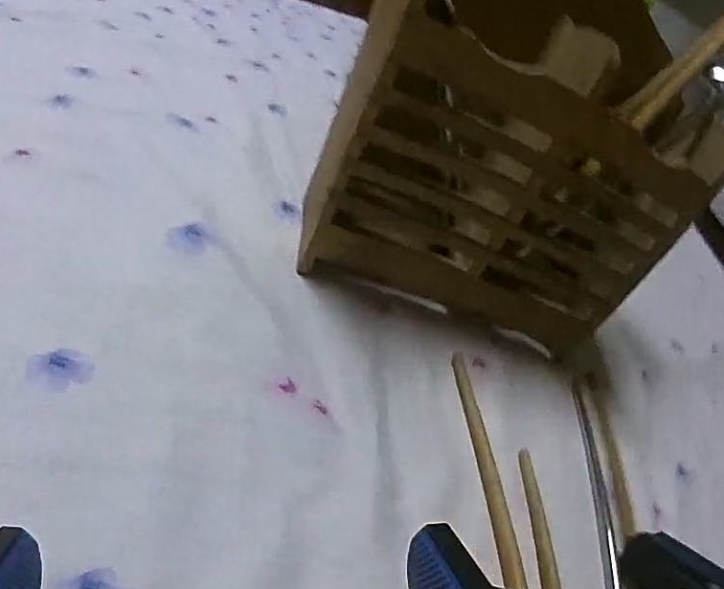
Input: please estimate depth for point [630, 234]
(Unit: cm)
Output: 22.8 centimetres, roughly.
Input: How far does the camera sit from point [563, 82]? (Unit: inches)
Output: It's 7.3 inches away.
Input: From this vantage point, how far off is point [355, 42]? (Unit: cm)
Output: 48.9 centimetres, roughly.
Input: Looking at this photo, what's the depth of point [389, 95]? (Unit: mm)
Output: Close to 191 millimetres.
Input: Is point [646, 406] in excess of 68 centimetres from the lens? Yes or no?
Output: no
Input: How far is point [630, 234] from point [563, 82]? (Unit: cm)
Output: About 7.5 centimetres apart.
